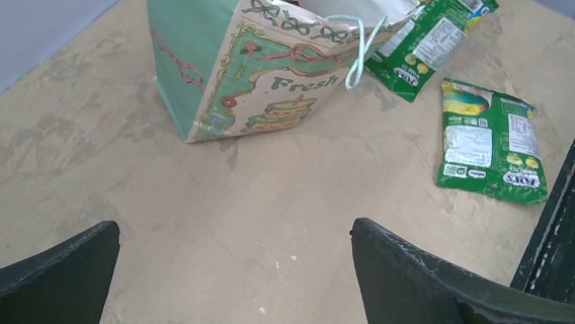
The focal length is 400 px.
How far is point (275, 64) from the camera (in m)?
0.387
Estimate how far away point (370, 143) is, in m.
0.552
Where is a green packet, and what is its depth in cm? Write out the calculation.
Location: (492, 159)
Opposite edges: (445, 138), (538, 143)
Apparent span = sqrt((538 - 445)^2 + (143 - 138)^2) = 93 px
Real span: about 12.3 cm
Distance from the camera = focal length * real span / apparent span = 400 * 12.3 / 93 = 52.9 cm
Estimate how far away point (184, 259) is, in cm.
47.5
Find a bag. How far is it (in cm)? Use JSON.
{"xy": [247, 62], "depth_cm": 38.8}
